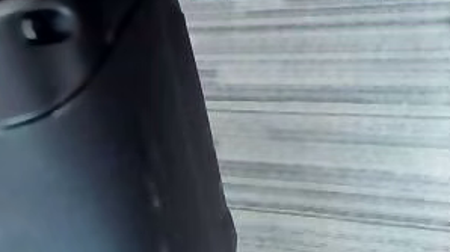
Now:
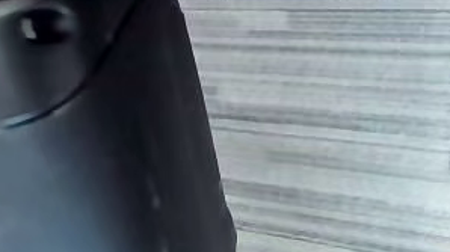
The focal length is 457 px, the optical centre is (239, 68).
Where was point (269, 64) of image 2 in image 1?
[267, 43]
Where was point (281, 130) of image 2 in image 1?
[283, 108]
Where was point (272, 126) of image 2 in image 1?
[274, 105]
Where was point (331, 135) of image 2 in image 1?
[333, 109]
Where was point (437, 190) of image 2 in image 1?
[441, 157]
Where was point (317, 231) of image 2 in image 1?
[325, 207]
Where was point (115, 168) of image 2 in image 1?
on the gripper
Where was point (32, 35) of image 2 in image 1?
on the gripper
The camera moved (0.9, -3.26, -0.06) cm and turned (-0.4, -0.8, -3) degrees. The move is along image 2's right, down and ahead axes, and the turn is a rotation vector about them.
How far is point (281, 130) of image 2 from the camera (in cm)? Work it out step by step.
In image 1: (283, 108)
Lens distortion: small
Without the rotation = (283, 108) rotated by (0.4, 0.8, 3) degrees = (287, 107)
Shift in y = 107 − 130 = -23 px
Pixels from centre = 107 − 68 = 39 px
Depth = (focal length × move down − pixels from centre × move ahead) / shift = (457 × (-3.26) − 39 × (-0.06)) / (-23) = (-1489.82 − (-2.34)) / (-23) = -1487.48 / (-23) = 64.7 cm
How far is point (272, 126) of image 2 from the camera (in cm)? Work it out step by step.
In image 1: (274, 105)
Lens distortion: small
Without the rotation = (274, 105) rotated by (0.4, 0.8, 3) degrees = (278, 104)
Shift in y = 104 − 126 = -22 px
Pixels from centre = 104 − 68 = 36 px
Depth = (focal length × move down − pixels from centre × move ahead) / shift = (457 × (-3.26) − 36 × (-0.06)) / (-22) = (-1489.82 − (-2.16)) / (-22) = -1487.66 / (-22) = 67.6 cm
